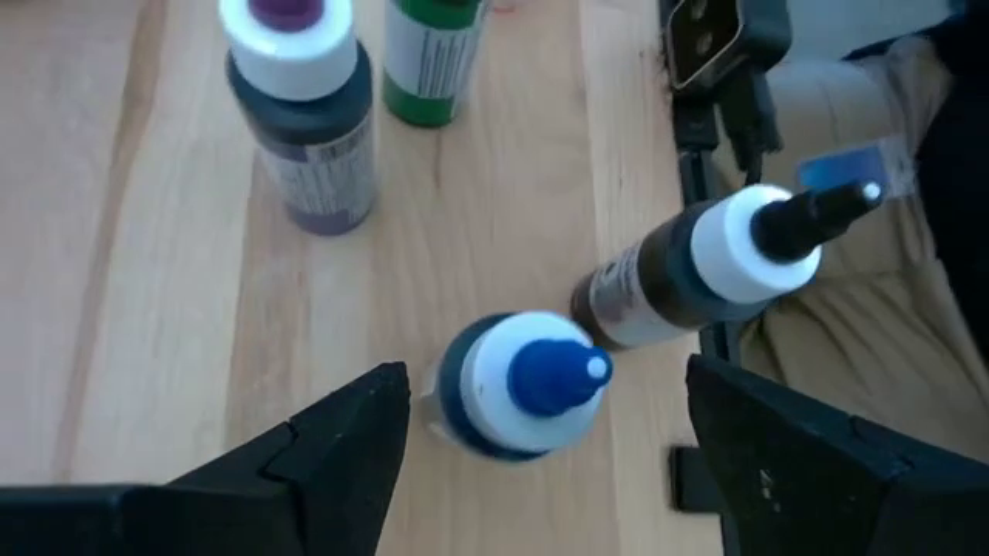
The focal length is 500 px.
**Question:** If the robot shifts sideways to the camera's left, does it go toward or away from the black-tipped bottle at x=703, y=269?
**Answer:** Away from

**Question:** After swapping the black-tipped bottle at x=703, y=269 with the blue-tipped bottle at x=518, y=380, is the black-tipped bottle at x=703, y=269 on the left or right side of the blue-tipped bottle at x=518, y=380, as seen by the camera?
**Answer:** Left

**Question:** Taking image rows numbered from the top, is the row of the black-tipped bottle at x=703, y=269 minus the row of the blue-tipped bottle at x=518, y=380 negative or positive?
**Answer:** Negative

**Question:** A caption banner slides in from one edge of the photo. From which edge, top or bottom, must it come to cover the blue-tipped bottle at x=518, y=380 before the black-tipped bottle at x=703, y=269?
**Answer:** Bottom

